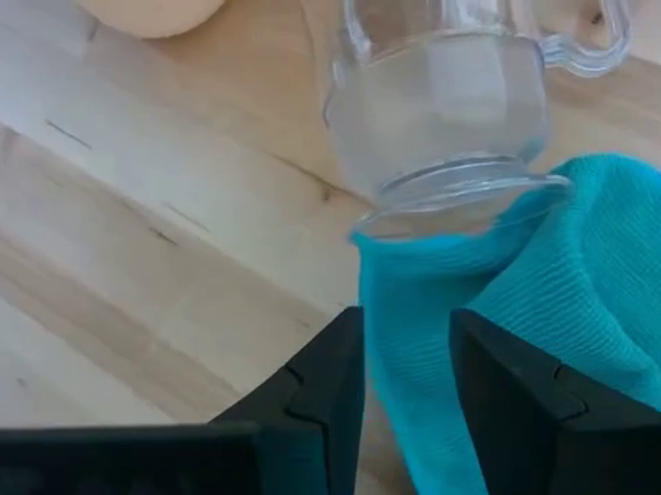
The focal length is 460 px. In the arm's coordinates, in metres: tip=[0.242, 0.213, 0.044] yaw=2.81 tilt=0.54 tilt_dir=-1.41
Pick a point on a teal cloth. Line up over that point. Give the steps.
Teal cloth: pixel (625, 280)
Going straight down, the gripper lands at: (444, 318)
Gap right in the picture ≈ 0.059 m
Gap up in the picture ≈ 0.013 m
Picture right, in the arm's axes = (cos(yaw), sin(yaw)) = (cos(2.81), sin(2.81)) = (-0.946, 0.326)
Picture up, in the arm's axes = (-sin(yaw), cos(yaw)) = (-0.326, -0.946)
Move = gap right · picture right + gap up · picture up = 0.059 · (-0.946, 0.326) + 0.013 · (-0.326, -0.946) = (-0.060, 0.007) m
Goal = tip + move = (0.242, 0.213) + (-0.060, 0.007) = (0.182, 0.220) m
Distance to move = √((-0.060)² + 0.007²) = 0.060 m
Lined up before moving (within 0.02 m)? 0.060 ≥ 0.02, so no
